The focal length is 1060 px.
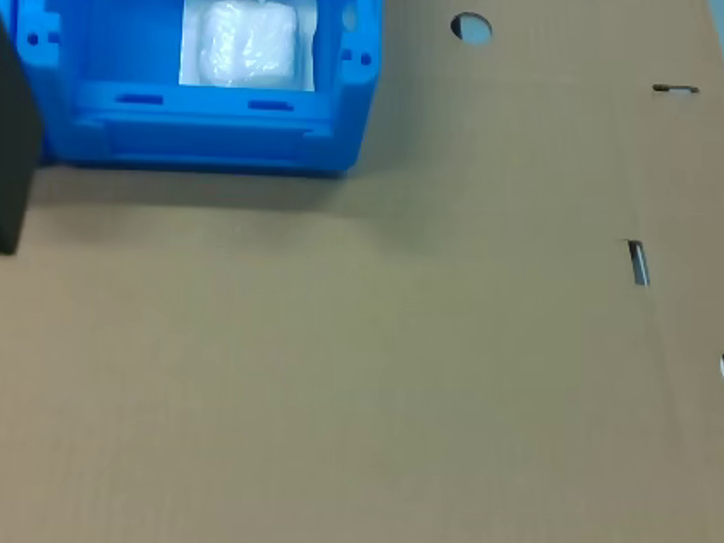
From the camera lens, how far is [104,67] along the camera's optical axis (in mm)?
541

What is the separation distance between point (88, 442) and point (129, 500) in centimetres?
3.2

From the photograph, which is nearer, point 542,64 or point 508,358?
point 508,358

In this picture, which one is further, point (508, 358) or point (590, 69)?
point (590, 69)

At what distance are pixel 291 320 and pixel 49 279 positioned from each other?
113 millimetres

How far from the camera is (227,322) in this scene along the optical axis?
0.492 meters

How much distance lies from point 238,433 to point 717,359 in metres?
0.233

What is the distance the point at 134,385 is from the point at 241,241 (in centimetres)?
9.1

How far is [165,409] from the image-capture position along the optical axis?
0.465m

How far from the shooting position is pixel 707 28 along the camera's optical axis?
2.107 ft

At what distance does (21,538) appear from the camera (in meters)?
0.428

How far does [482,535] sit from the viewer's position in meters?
0.453

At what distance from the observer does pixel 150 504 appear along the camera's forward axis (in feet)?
1.450

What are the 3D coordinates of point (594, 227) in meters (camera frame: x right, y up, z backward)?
(0.120, 0.023, -0.549)

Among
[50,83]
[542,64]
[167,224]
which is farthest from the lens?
[542,64]

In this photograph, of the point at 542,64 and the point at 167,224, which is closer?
the point at 167,224

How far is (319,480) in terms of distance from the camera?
457 millimetres

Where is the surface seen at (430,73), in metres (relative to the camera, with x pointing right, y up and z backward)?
(0.039, 0.112, -0.594)

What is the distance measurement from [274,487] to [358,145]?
165mm

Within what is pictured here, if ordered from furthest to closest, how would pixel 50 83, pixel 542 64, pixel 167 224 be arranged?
pixel 542 64 → pixel 167 224 → pixel 50 83

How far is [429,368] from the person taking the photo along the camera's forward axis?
493 mm

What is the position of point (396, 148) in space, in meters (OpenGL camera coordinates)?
(0.018, 0.065, -0.561)

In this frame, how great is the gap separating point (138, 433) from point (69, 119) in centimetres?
14.3
